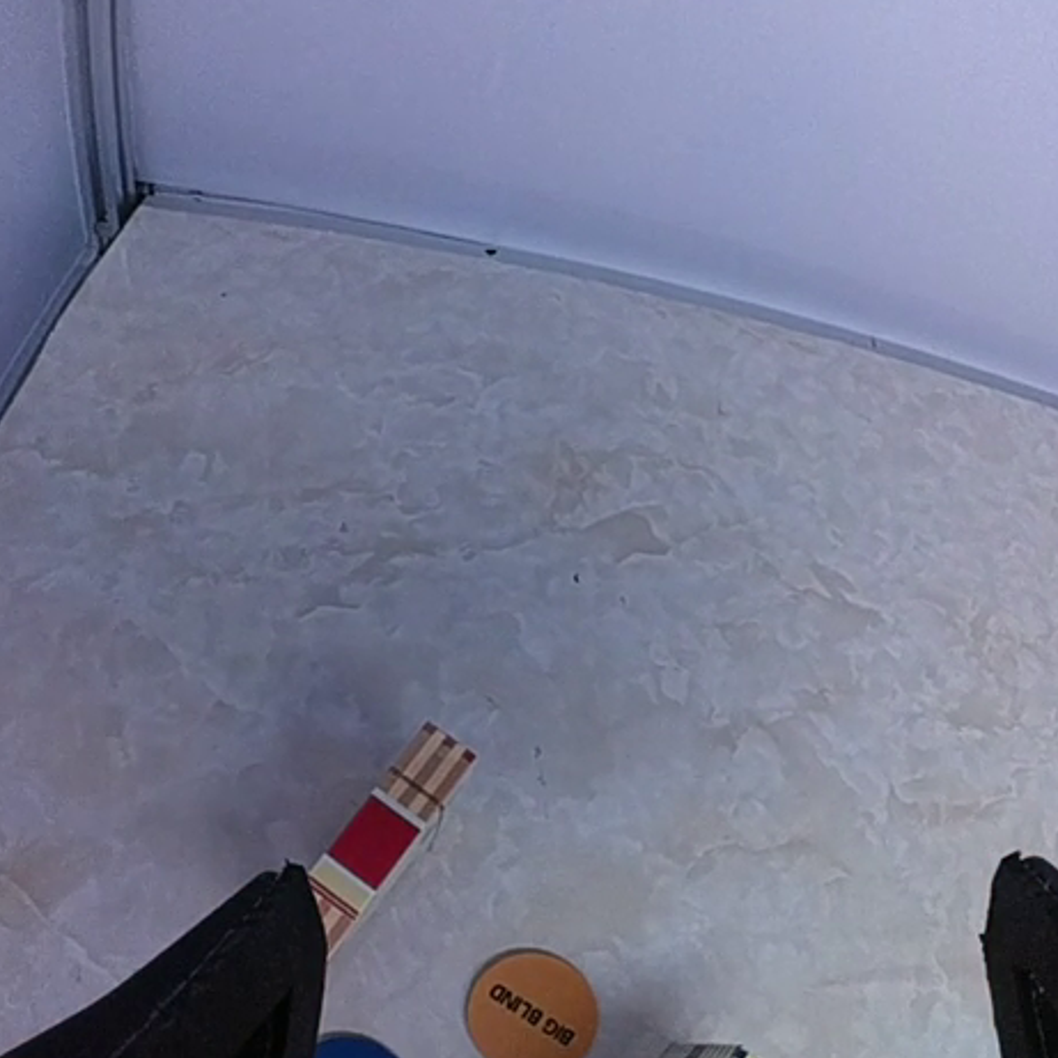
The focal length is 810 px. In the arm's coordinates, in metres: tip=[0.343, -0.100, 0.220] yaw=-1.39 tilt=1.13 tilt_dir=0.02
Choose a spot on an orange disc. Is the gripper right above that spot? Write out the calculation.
Orange disc: pixel (533, 1006)
Spot straight below the gripper: (469, 999)
Error right in the picture: about 0.024 m
Error up in the picture: about -0.001 m
Picture right, in the arm's axes = (cos(yaw), sin(yaw)) = (cos(-1.39), sin(-1.39)) = (0.180, -0.984)
Picture up, in the arm's axes = (-sin(yaw), cos(yaw)) = (0.984, 0.180)
Move = error right * picture right + error up * picture up = 0.024 * (0.180, -0.984) + (-0.001) * (0.984, 0.180) = (0.003, -0.024) m
Target = tip + move = (0.343, -0.100) + (0.003, -0.024) = (0.346, -0.124) m
Distance to move = sqrt(0.003^2 + (-0.024)^2) = 0.024 m
Lined up (within 0.02 m)? 0.024 >= 0.02, so no
